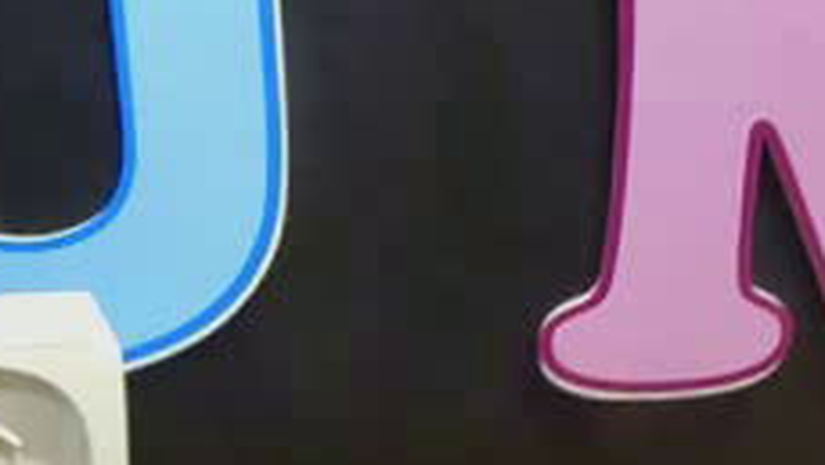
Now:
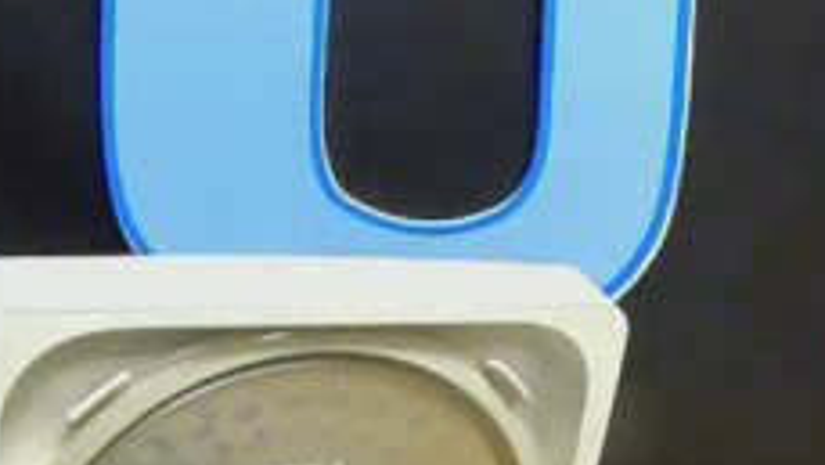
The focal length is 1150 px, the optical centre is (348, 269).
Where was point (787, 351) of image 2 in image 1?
[453, 350]
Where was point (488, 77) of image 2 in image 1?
[71, 80]
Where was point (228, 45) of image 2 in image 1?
out of view
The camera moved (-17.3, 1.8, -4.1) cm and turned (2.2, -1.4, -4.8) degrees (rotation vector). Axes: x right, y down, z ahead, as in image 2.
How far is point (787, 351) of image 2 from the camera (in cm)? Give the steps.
Match in image 1: (453, 350)
Lens distortion: too large to triangulate
Depth by eye ≈ 57.0 cm
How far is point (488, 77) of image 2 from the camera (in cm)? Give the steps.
Match in image 1: (71, 80)
Lens distortion: too large to triangulate
Depth by eye ≈ 54.5 cm
